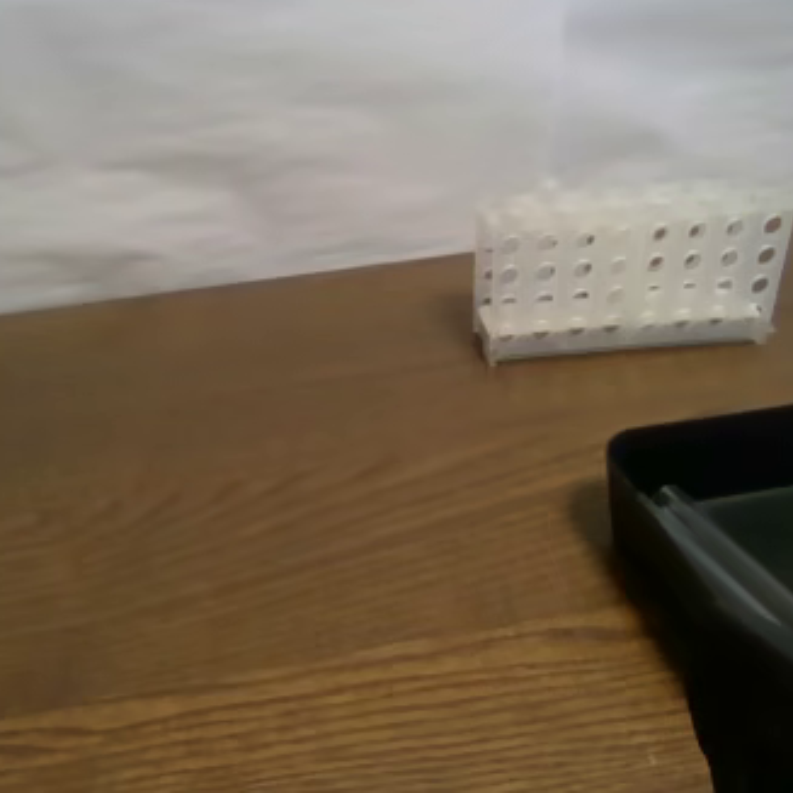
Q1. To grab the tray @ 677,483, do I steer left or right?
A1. right

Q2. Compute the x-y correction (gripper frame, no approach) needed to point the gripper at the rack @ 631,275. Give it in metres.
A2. right: 0.178 m; down: 0.094 m

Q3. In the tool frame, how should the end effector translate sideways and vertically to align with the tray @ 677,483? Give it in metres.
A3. right: 0.160 m; down: 0.138 m

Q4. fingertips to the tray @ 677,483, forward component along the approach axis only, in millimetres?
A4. 236 mm

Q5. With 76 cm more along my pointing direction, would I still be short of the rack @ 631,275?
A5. no

